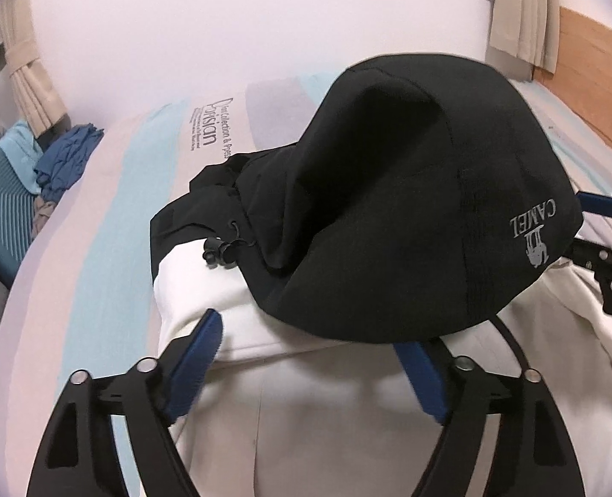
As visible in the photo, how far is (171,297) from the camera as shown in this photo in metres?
0.168

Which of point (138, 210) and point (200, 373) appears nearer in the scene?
point (200, 373)

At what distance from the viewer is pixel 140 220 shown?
1.077 ft

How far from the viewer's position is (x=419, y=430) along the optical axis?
0.119 m

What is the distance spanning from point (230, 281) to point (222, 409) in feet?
0.281

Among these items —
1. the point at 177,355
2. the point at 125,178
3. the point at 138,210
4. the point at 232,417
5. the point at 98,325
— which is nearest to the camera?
the point at 177,355

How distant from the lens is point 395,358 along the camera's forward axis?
15.6cm

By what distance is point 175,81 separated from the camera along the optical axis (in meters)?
0.577

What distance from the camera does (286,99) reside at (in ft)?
1.736

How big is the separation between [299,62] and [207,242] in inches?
27.91

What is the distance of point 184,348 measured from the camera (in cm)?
8.3

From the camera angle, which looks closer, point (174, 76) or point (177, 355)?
point (177, 355)

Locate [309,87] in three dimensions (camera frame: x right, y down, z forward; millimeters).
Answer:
(9, -403, 572)

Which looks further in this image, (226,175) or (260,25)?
(260,25)

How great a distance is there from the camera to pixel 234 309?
16.2 centimetres

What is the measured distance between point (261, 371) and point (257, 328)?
0.030 meters

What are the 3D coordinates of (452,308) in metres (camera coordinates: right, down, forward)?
(0.049, 0.020, 0.077)

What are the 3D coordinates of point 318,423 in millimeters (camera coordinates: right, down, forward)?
(8, 104, 131)

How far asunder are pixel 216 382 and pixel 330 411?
7.7cm

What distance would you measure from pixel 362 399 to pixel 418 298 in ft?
0.310

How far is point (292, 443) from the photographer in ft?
0.405

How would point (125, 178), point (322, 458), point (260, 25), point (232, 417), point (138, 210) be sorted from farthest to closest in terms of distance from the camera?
1. point (260, 25)
2. point (125, 178)
3. point (138, 210)
4. point (232, 417)
5. point (322, 458)

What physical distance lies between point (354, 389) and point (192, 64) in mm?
813
